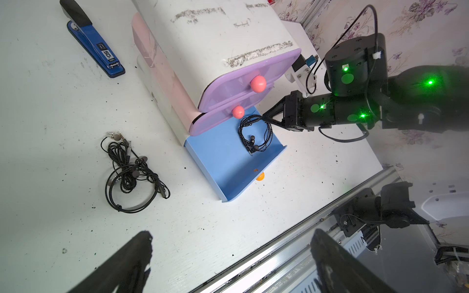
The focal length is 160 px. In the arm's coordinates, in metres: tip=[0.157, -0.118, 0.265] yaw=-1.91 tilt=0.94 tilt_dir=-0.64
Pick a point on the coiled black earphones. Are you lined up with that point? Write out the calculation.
Coiled black earphones: pixel (253, 134)
Going straight down, the gripper lands at: (180, 226)
Gap right in the picture ≈ 0.163 m
Gap up in the picture ≈ 0.206 m
Picture right, in the arm's axes = (cos(yaw), sin(yaw)) = (cos(-1.91), sin(-1.91)) = (-0.333, -0.943)
Picture up, in the arm's axes = (-sin(yaw), cos(yaw)) = (0.943, -0.333)
Move = gap right × picture right + gap up × picture up = 0.163 × (-0.333, -0.943) + 0.206 × (0.943, -0.333) = (0.140, -0.222) m
Goal = tip + move = (0.157, -0.118) + (0.140, -0.222) = (0.297, -0.340) m
Length of the move = √(0.140² + (-0.222)²) = 0.262 m
Lined up (within 0.02 m)? 0.262 ≥ 0.02, so no
